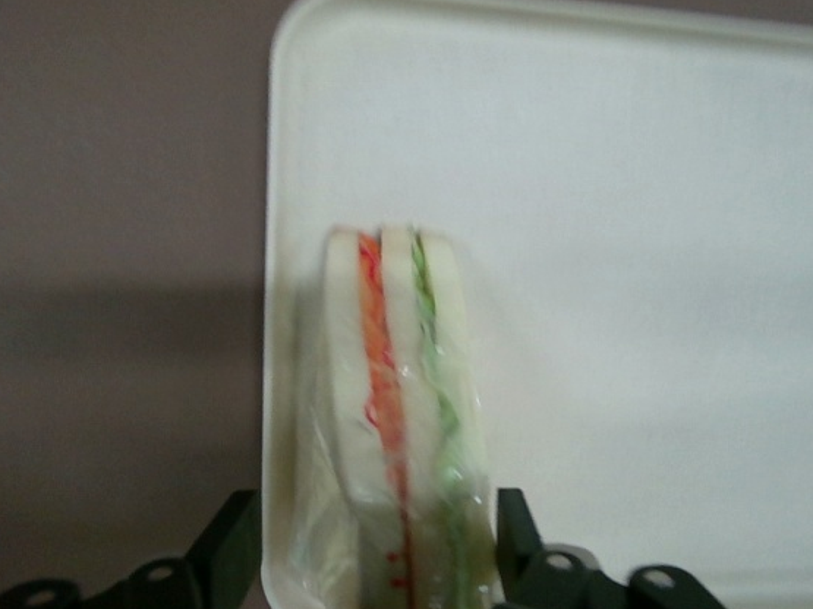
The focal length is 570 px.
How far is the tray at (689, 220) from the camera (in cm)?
25.0
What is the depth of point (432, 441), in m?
0.16
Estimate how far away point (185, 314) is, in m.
0.23
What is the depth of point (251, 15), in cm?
22.2
